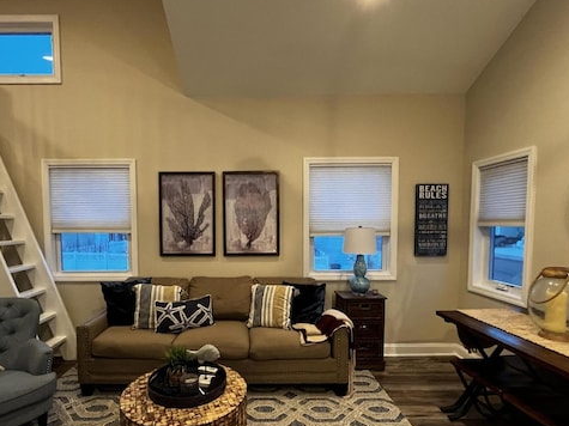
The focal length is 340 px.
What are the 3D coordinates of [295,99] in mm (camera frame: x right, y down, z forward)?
(94, -1232, 3900)

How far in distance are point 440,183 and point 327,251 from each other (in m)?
1.45

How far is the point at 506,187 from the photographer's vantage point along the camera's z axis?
3.50m

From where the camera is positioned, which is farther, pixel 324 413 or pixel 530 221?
pixel 530 221

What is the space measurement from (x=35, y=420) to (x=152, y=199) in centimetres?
229

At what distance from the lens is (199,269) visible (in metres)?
3.74

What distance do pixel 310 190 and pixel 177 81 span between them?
1899mm

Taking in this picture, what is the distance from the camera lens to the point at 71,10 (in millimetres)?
3653

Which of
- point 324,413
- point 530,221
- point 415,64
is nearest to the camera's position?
point 324,413

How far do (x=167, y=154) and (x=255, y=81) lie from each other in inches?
48.7

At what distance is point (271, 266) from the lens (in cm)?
385

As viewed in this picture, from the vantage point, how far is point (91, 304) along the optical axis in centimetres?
360

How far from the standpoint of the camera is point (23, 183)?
139 inches

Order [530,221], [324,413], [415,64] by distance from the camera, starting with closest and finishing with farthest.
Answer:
1. [324,413]
2. [530,221]
3. [415,64]

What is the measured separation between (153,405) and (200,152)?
8.73 ft

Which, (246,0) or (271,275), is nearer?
(246,0)

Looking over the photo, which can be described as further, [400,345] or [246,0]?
[400,345]

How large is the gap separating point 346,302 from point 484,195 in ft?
5.94

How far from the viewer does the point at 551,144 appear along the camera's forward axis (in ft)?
9.76

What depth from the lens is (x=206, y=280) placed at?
347 centimetres

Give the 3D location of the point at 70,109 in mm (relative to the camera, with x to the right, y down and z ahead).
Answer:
(-2375, -1138, 3611)

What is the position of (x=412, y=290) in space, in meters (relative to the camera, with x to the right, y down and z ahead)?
(1.44, 0.90, 3.99)

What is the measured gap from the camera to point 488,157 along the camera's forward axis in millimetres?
3677
